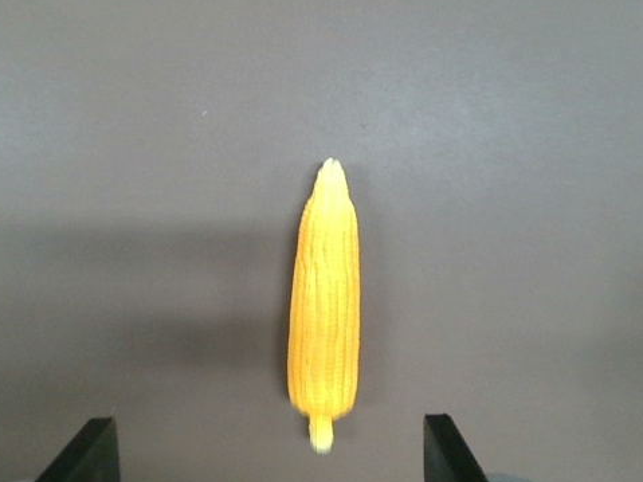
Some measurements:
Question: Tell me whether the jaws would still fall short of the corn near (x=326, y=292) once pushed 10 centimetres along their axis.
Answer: yes

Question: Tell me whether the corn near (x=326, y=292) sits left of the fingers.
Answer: no

